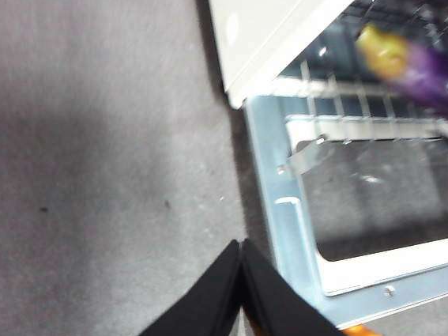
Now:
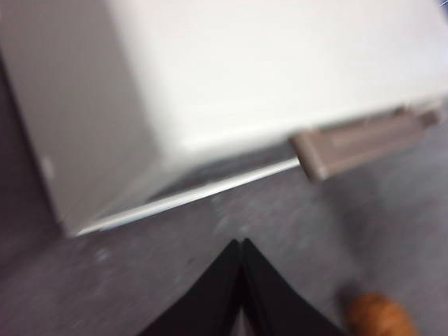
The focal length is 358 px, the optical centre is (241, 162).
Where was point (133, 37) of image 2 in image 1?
out of view
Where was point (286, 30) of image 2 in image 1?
out of view
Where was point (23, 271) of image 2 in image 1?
[195, 136]
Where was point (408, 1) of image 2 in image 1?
out of view
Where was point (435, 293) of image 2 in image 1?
out of view
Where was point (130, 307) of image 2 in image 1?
hidden
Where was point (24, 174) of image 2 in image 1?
[204, 58]
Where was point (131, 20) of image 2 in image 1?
out of view
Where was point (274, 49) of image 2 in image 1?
out of view
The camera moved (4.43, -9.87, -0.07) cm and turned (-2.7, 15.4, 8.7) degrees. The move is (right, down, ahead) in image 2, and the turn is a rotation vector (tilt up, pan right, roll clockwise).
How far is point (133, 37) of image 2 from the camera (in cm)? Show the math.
Same point in image 1: out of view, so can't triangulate
Estimated depth: about 12.7 cm
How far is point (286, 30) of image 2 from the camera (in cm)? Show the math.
Same point in image 1: out of view, so can't triangulate
Estimated depth: about 18.3 cm
